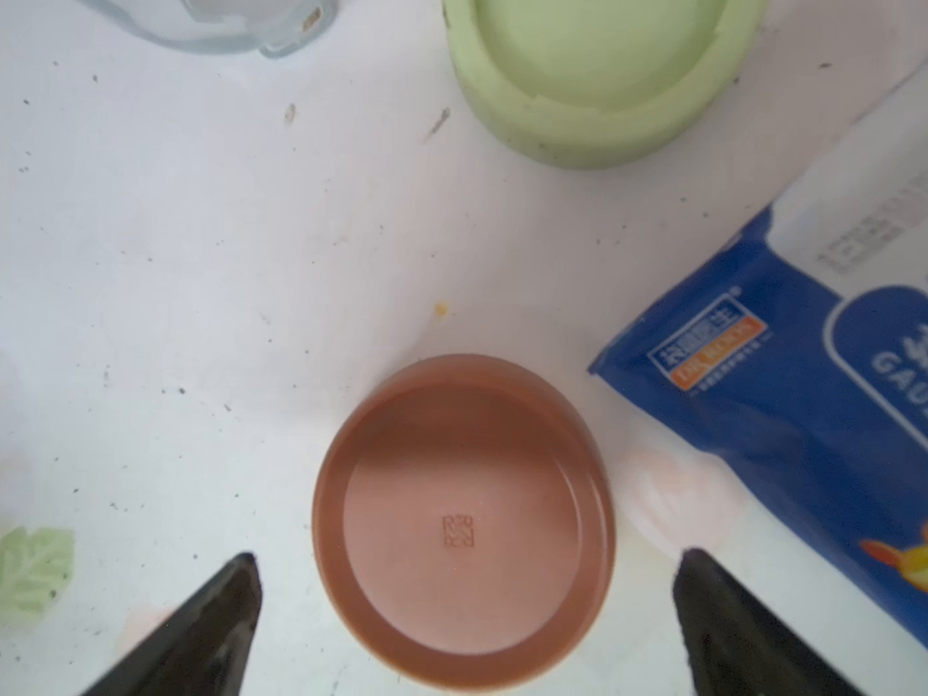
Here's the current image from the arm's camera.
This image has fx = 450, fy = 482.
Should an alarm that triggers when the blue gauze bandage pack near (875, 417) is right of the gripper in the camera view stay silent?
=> no
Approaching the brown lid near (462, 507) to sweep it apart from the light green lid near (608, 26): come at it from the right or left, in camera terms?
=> right
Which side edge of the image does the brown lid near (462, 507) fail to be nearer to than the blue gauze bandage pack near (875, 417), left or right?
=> right
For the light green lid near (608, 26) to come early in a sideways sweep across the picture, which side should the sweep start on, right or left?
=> right
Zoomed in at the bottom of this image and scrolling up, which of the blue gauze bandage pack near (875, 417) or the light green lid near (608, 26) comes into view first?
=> the blue gauze bandage pack
